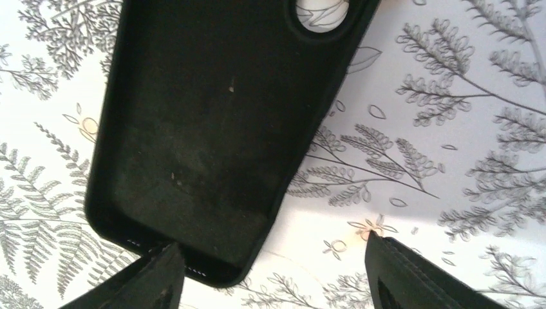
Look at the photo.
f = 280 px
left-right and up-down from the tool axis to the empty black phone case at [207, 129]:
2.9 centimetres to the left, then 3.5 centimetres up
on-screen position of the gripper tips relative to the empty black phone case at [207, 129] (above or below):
below
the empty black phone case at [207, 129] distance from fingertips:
5.4 centimetres
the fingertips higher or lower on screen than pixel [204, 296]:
higher
